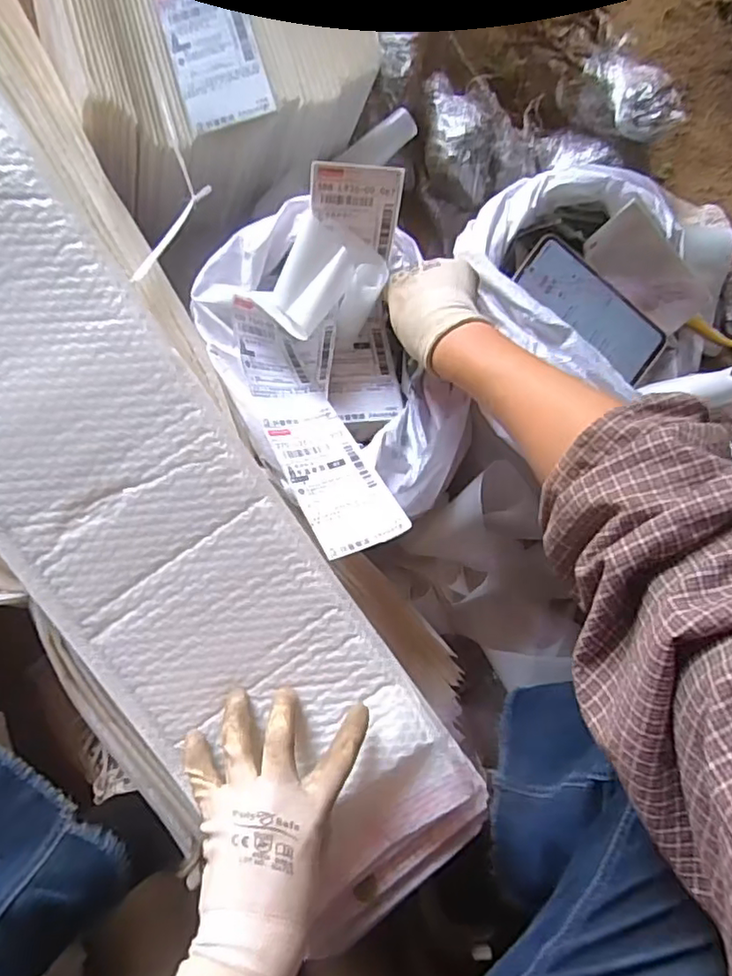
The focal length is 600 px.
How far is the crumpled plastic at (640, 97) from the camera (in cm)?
64.0
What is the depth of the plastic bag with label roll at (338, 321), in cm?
52.3
